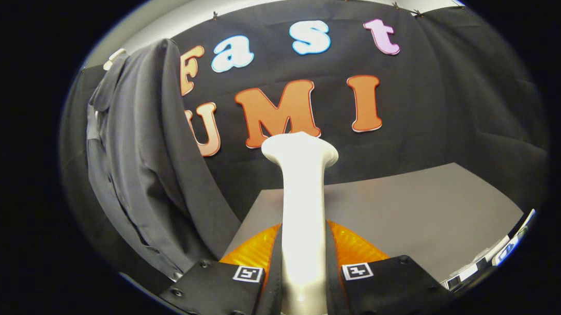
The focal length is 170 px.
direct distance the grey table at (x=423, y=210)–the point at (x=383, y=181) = 143 mm
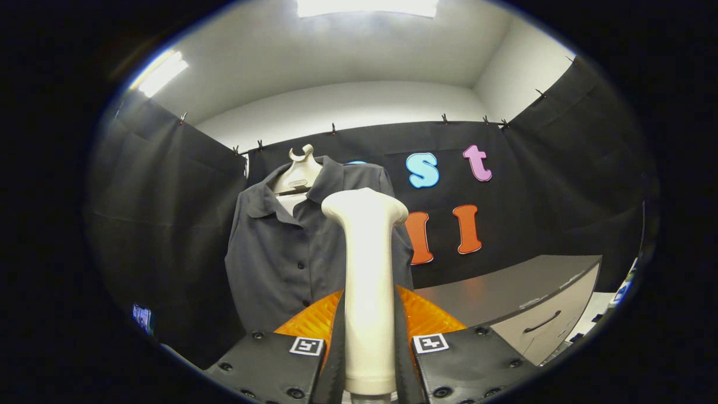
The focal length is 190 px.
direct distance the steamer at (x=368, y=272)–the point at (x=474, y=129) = 1677 mm
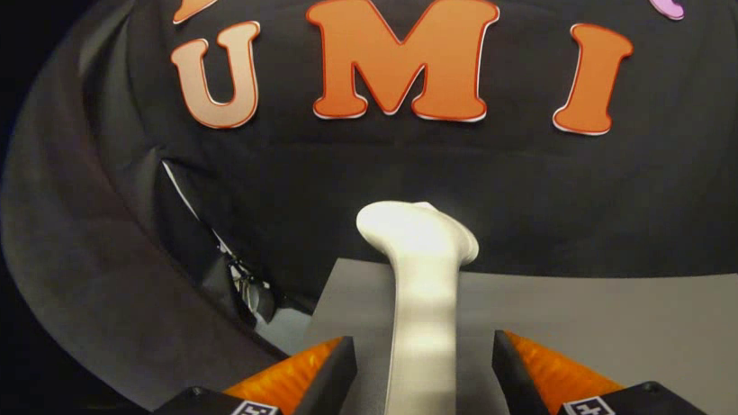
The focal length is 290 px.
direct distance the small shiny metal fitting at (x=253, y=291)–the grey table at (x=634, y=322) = 1255 mm
